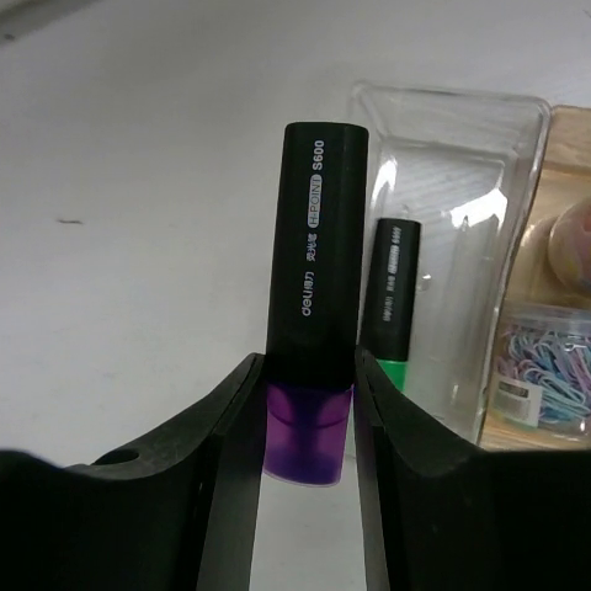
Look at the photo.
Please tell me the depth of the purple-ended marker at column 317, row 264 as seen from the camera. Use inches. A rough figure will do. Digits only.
5
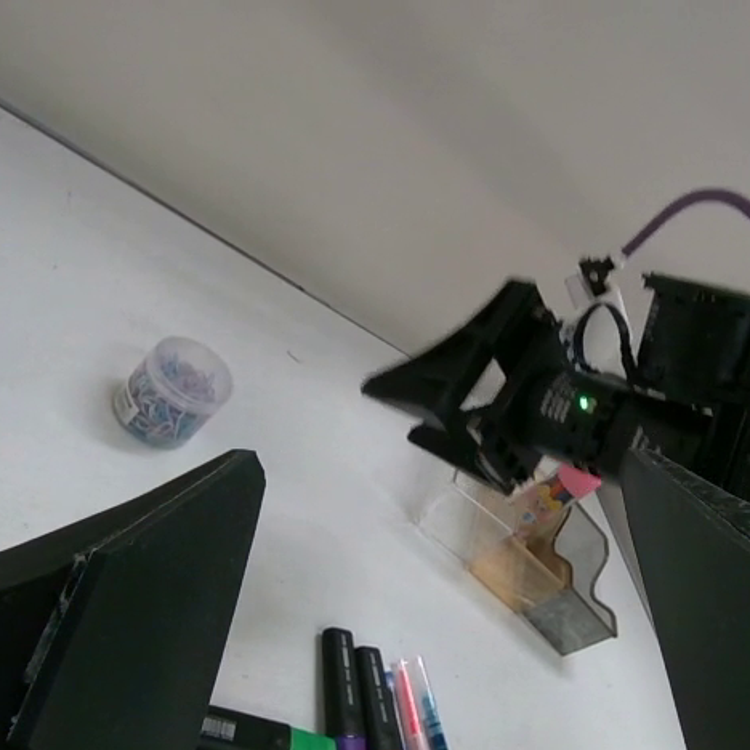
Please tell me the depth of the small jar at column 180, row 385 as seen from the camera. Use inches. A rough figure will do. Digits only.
17
